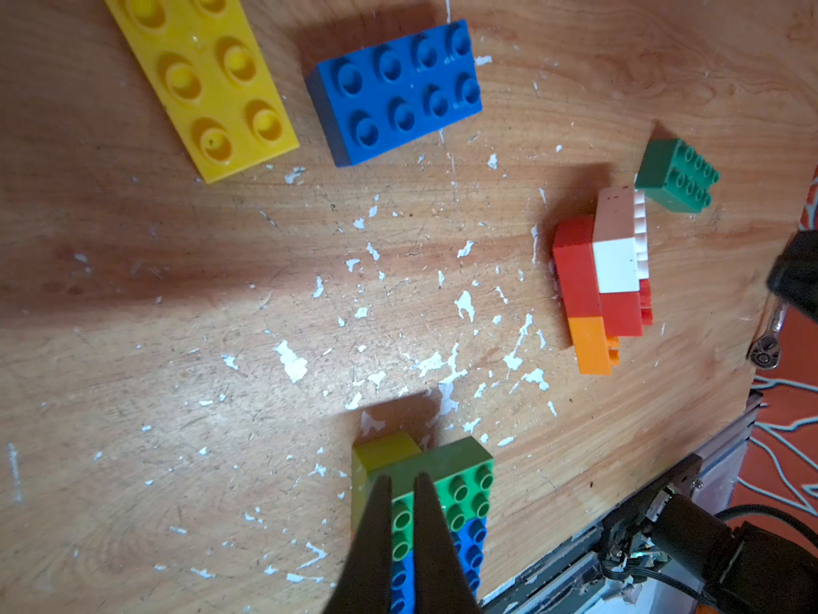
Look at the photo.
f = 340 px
Where does the yellow brick sit, left or right, with respect to the gripper?
=> left
Tool tip moves 2.3 centimetres along its heading. Still short of the yellow brick afterwards? Yes or no?
=> yes
